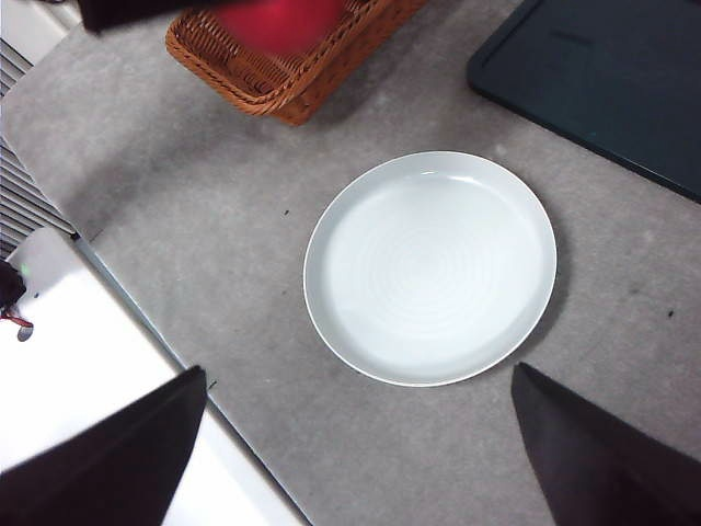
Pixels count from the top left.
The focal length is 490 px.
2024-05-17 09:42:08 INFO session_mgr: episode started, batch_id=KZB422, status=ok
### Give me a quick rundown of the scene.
A round white plate with nothing on it sits on a grey, stone-like surface. There's a brown woven basket at the top with a blurry red object in front of it, and a dark flat item with rounded corners at the upper right. A bright white surface and some slats show along the left side, and dark gripper fingers come in at the bottom.

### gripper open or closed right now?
It looks open, with a wide gap between the two dark fingers at the bottom edge.

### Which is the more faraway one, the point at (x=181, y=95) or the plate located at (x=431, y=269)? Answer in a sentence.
The point at (x=181, y=95) is the farther one.

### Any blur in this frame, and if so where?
Yes, the red object at the top is blurry, while the middle of the frame is fairly sharp.

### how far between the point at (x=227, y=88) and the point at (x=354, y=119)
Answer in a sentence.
It's about 11.6 cm.

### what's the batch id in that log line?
KZB422

